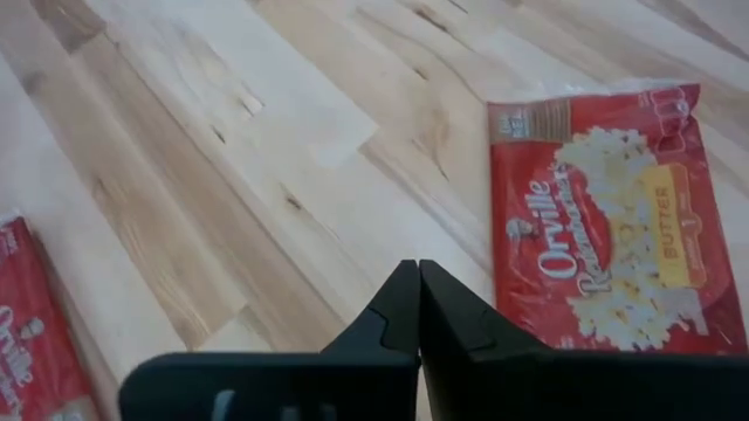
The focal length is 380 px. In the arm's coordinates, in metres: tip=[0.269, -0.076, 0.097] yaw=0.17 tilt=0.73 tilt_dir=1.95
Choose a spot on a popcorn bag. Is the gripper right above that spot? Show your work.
Popcorn bag: pixel (614, 278)
Spot straight below the gripper: (433, 311)
Offset right in the picture ≈ 0.088 m
Offset up in the picture ≈ 0.012 m
Picture right, in the arm's axes = (cos(yaw), sin(yaw)) = (cos(0.17), sin(0.17)) = (0.986, 0.169)
Picture up, in the arm's axes = (-sin(yaw), cos(yaw)) = (-0.169, 0.986)
Move = offset right × picture right + offset up × picture up = 0.088 × (0.986, 0.169) + 0.012 × (-0.169, 0.986) = (0.085, 0.027) m
Target = tip + move = (0.269, -0.076) + (0.085, 0.027) = (0.354, -0.049) m
Length of the move = √(0.085² + 0.027²) = 0.089 m
Lined up (within 0.02 m)? 0.089 ≥ 0.02, so no
